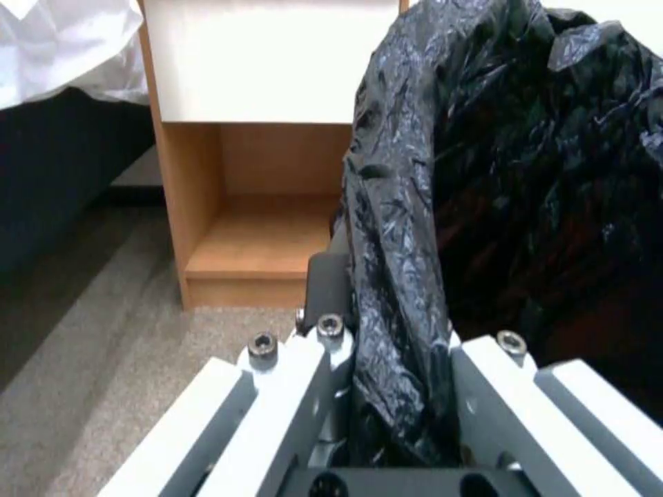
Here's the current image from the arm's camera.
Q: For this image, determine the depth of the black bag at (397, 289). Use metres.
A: 0.093 metres
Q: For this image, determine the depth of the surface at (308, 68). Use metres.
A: 0.506 metres
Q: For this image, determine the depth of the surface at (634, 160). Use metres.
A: 0.164 metres
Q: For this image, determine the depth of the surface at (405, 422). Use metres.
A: 0.085 metres
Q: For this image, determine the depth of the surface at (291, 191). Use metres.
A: 0.904 metres
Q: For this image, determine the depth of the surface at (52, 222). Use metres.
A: 0.460 metres
